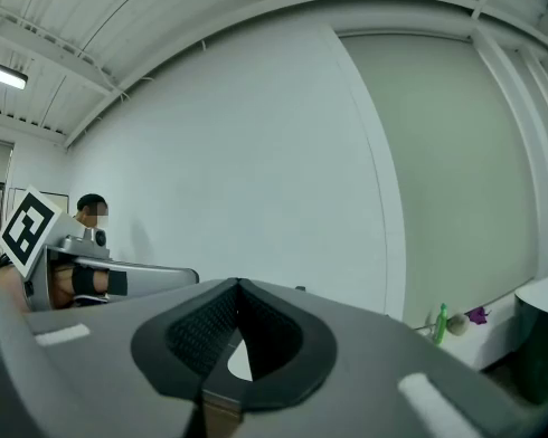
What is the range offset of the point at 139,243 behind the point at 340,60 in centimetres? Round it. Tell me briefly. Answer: Roughly 31 cm.
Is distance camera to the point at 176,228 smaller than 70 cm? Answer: No
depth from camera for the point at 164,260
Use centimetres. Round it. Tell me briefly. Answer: Depth: 97 cm.
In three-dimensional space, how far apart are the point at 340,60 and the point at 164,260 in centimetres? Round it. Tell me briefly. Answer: approx 166 cm
